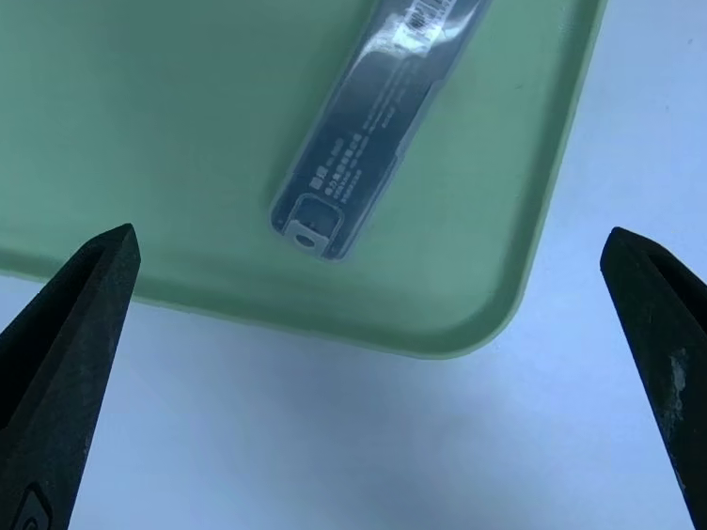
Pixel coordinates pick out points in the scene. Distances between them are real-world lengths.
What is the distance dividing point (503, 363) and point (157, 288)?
14.8cm

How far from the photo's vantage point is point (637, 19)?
0.743 feet

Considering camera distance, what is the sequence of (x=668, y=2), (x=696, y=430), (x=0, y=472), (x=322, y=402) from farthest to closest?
(x=322, y=402), (x=668, y=2), (x=696, y=430), (x=0, y=472)

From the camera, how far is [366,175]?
0.224 m

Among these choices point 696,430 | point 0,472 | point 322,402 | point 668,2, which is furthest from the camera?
point 322,402

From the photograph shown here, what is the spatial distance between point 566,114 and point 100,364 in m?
0.193

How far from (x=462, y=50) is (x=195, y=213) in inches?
4.67

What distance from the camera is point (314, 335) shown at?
25.3cm

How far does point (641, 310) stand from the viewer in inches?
4.17

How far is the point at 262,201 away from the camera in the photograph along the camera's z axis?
24.3 centimetres

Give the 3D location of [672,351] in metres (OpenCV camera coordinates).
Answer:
(0.049, 0.013, 0.096)

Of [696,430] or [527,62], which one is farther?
[527,62]

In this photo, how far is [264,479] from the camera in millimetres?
275

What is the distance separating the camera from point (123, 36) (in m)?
0.228

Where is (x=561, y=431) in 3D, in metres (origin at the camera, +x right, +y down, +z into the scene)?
(0.089, 0.072, 0.266)

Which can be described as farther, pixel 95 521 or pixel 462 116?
pixel 95 521

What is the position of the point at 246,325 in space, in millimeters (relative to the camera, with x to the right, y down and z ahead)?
(-46, 26, 257)

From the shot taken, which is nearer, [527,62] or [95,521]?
[527,62]

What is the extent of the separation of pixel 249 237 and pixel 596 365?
153 millimetres

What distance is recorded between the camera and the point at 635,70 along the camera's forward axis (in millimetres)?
231

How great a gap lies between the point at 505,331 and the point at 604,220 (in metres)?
0.058

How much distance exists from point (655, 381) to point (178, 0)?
8.09 inches

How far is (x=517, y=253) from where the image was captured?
0.808 feet
